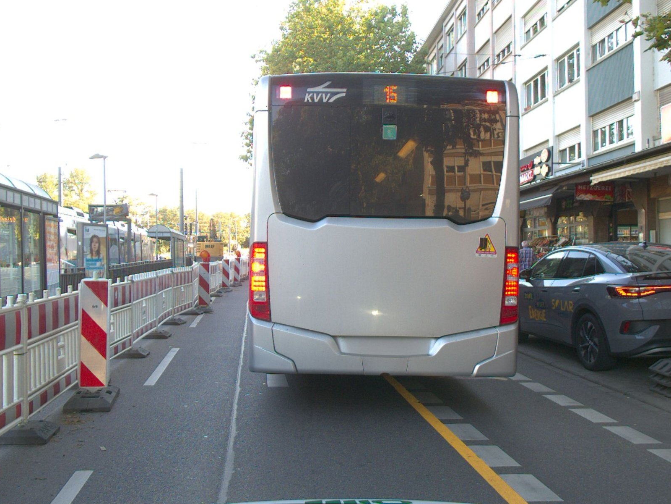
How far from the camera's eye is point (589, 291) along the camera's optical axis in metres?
9.01

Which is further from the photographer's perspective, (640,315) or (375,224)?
(640,315)

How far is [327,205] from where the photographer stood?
19.9 feet

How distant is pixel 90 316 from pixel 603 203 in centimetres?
1943

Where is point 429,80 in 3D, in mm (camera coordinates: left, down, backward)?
(-849, -1479, -6152)

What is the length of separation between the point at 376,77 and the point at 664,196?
1585cm

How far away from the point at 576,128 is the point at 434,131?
67.5ft

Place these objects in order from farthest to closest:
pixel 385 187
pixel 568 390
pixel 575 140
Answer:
pixel 575 140, pixel 568 390, pixel 385 187

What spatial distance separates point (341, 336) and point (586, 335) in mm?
4462

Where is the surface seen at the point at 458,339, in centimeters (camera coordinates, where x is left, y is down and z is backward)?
(-111, 75, -613)

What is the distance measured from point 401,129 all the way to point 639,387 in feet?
13.7

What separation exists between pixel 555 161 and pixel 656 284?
63.0ft

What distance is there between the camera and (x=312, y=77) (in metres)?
6.08

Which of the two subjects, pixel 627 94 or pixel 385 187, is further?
pixel 627 94

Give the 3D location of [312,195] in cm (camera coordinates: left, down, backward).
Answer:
(20, -48, -603)

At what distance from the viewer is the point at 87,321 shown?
21.8 feet

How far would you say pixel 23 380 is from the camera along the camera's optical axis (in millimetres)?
5317

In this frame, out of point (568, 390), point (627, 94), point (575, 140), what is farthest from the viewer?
point (575, 140)

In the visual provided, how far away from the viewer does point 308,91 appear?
6.05m

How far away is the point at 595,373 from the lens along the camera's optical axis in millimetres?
8702

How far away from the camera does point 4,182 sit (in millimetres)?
12977

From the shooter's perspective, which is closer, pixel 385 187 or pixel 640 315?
pixel 385 187

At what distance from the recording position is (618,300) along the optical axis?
8.42 meters
